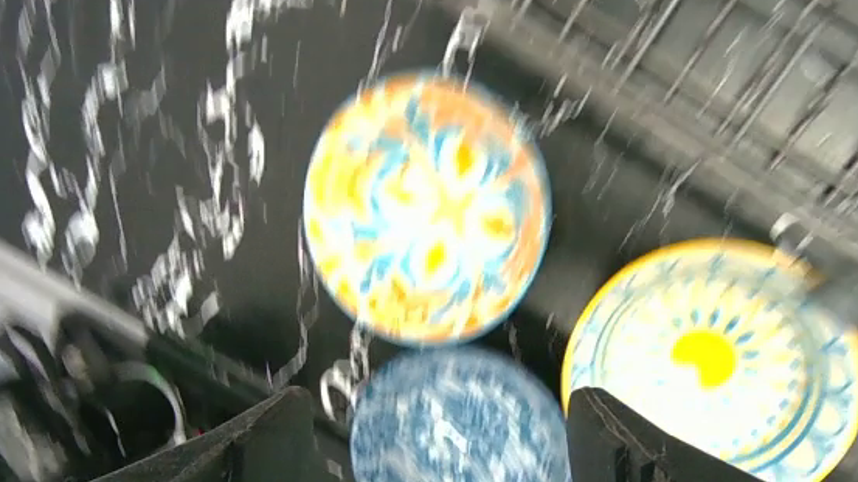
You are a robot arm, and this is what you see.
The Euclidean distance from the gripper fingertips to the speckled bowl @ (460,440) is eight inches.
